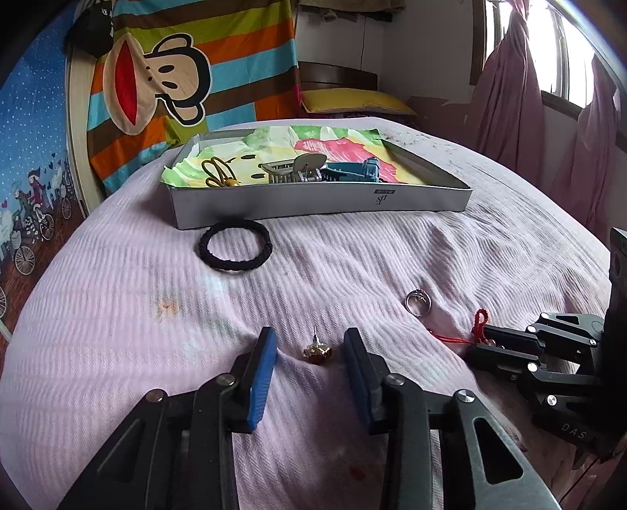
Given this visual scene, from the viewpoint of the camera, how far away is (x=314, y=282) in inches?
5.77

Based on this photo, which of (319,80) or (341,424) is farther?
(319,80)

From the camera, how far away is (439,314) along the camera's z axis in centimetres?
14.8

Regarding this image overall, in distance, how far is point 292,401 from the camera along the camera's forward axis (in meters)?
0.084

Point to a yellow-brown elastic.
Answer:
[218,173]

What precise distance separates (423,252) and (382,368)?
0.467 feet

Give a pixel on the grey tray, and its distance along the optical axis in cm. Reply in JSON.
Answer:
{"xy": [314, 202], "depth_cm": 19.3}

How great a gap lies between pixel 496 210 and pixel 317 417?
13.58 inches

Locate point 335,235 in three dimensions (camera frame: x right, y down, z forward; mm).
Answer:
(20, -30, 188)

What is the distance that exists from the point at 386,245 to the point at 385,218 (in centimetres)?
3.9

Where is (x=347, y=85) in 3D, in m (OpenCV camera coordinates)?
(0.272, -1.363, 1.348)

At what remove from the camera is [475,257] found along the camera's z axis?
19.0 cm

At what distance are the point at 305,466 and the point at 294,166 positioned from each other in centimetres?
19.8

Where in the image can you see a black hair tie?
(235,249)

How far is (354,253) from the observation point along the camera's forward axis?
7.01 inches

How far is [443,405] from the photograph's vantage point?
6.4 cm

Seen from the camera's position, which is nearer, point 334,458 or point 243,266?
point 334,458

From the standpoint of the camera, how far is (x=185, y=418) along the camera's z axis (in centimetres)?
6.1

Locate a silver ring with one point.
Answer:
(418, 303)

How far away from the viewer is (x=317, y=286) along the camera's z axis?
5.68 inches

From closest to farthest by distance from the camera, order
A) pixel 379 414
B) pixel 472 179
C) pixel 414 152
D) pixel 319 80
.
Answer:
pixel 379 414 < pixel 472 179 < pixel 414 152 < pixel 319 80

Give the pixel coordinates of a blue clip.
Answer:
[353,173]
